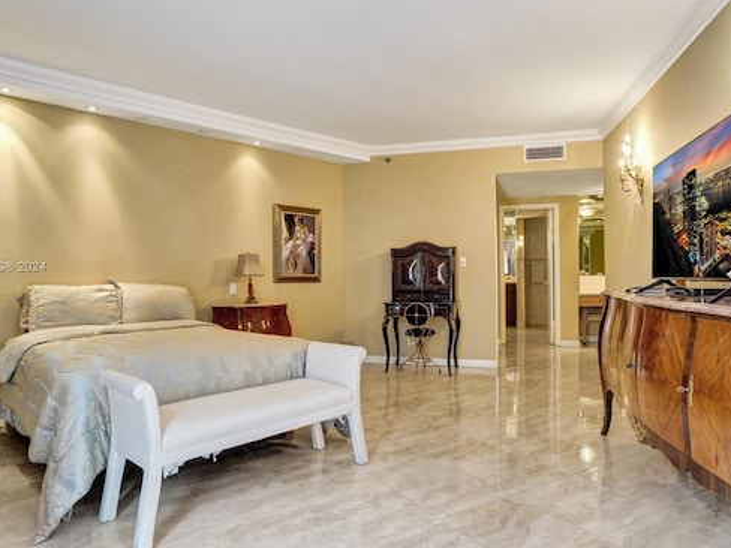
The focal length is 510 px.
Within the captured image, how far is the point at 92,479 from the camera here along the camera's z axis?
7.28 ft

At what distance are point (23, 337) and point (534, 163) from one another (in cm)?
545

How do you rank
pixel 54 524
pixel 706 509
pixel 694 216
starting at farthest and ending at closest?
1. pixel 694 216
2. pixel 706 509
3. pixel 54 524

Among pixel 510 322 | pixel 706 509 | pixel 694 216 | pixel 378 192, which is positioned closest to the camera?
pixel 706 509

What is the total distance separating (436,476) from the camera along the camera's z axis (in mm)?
2838

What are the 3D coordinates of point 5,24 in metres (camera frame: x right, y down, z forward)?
(-2.29, -1.59, 3.10)

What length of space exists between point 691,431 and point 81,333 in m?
3.42

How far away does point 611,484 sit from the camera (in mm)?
2773

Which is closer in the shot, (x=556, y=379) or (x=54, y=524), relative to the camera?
(x=54, y=524)

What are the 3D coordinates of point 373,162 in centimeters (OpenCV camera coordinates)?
(10, -144, 662)

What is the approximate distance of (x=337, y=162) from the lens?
6598 mm

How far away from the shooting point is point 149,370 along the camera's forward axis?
260 centimetres

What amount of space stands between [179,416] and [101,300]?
2.09 meters

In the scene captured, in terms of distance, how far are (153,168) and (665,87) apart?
170 inches

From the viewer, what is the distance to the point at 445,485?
272 centimetres

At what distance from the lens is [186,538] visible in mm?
2140

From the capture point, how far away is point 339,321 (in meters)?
6.64

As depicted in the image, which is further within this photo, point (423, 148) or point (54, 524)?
point (423, 148)

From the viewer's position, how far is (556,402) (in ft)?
14.9

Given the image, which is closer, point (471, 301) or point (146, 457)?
point (146, 457)

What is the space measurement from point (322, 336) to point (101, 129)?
3406mm

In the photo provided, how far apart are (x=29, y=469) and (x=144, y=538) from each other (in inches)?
52.3

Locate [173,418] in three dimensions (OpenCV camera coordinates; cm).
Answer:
(-87, 66, 228)
